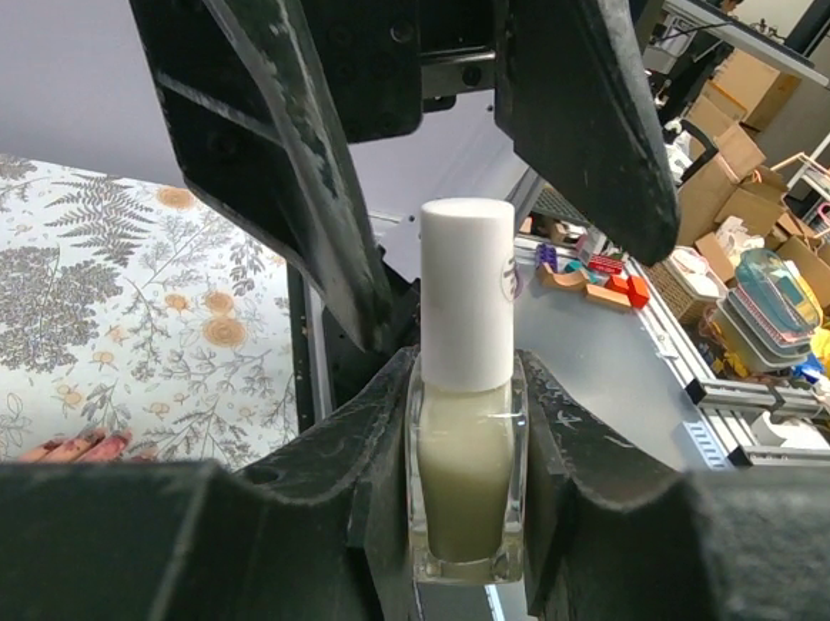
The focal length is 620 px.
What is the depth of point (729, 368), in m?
2.546
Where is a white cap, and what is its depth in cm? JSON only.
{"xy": [467, 225], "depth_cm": 9.6}
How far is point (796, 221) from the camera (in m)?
3.535
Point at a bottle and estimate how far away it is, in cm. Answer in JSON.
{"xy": [467, 422], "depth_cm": 10.3}
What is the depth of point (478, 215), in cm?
9.6
